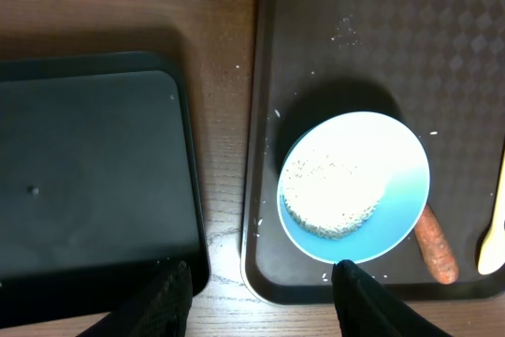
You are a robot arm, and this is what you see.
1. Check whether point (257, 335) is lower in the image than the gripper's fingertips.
Yep.
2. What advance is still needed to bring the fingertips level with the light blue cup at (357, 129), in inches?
Around 6.3 inches to go.
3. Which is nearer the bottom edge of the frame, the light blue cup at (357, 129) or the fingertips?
The fingertips are nearer the bottom of the frame than the light blue cup at (357, 129).
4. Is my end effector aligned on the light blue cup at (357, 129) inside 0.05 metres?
Nope
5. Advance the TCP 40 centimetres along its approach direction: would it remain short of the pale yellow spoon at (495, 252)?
Nope
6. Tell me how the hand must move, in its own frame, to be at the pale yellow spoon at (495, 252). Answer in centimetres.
The gripper should go 24.2 centimetres to the right, 14.0 centimetres down and 16.9 centimetres forward.
